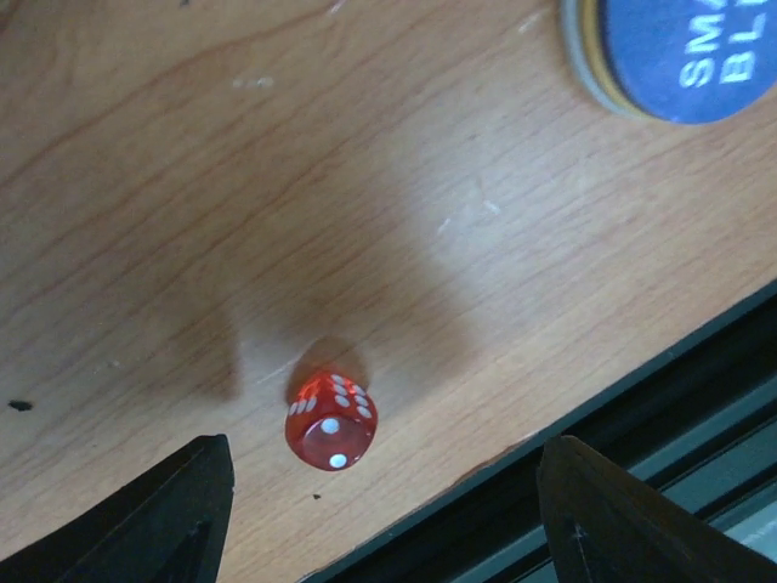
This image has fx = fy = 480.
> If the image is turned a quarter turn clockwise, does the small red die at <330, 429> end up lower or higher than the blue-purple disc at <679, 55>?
higher
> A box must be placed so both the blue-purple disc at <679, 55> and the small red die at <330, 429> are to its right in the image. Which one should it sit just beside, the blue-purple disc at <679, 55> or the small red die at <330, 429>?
the small red die
